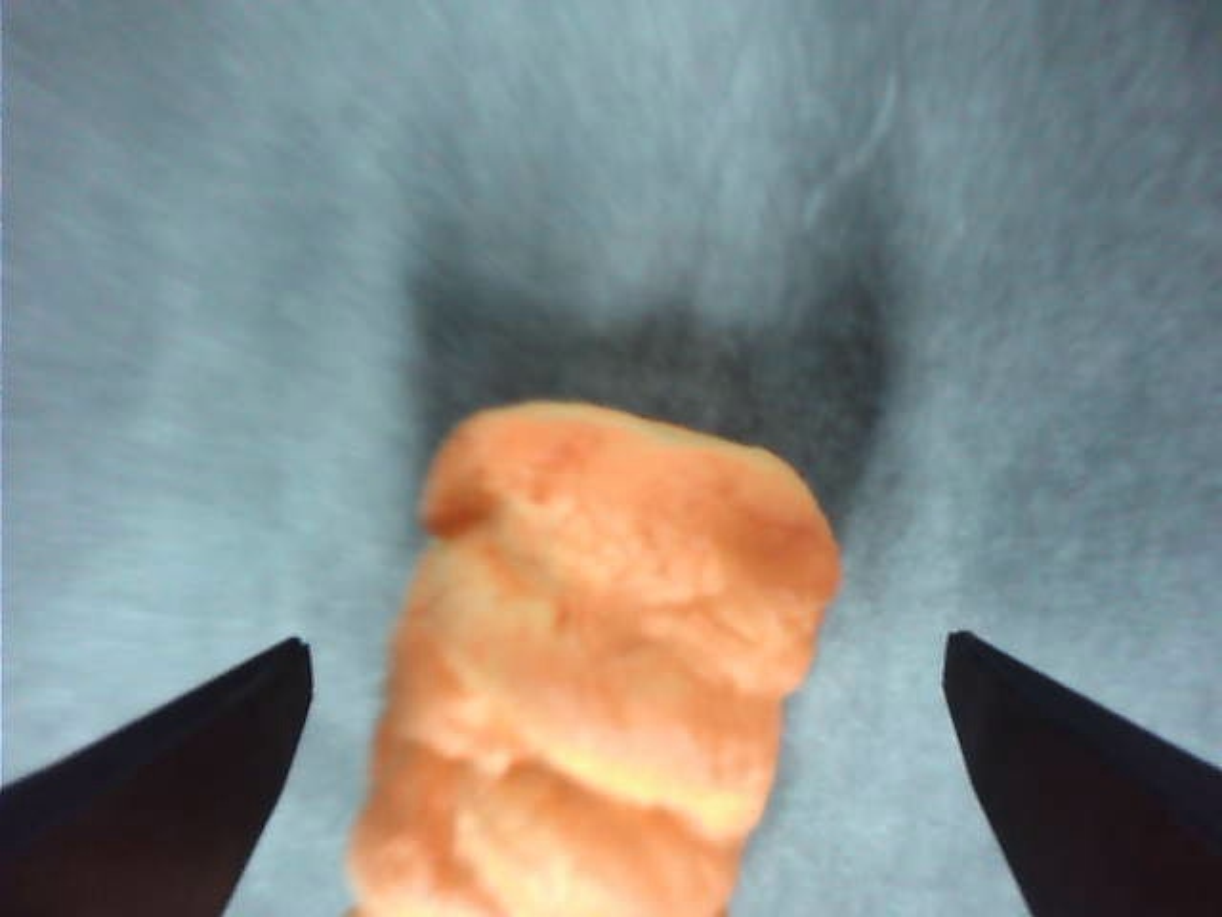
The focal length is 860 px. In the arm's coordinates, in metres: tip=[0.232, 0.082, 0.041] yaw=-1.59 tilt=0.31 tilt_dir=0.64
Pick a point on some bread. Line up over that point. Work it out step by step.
Bread: pixel (602, 650)
Spot straight below the gripper: (633, 662)
Gap right in the picture: about -0.001 m
Gap up in the picture: about 0.008 m
Picture right, in the arm's axes = (cos(yaw), sin(yaw)) = (cos(-1.59), sin(-1.59)) = (-0.019, -1.000)
Picture up, in the arm's axes = (-sin(yaw), cos(yaw)) = (1.000, -0.019)
Move = gap right * picture right + gap up * picture up = -0.001 * (-0.019, -1.000) + 0.008 * (1.000, -0.019) = (0.008, 0.001) m
New position = tip + move = (0.232, 0.082) + (0.008, 0.001) = (0.240, 0.083) m
Length of the move = sqrt(0.008^2 + 0.001^2) = 0.008 m
Lined up already (within 0.02 m)? 0.008 < 0.02, so yes
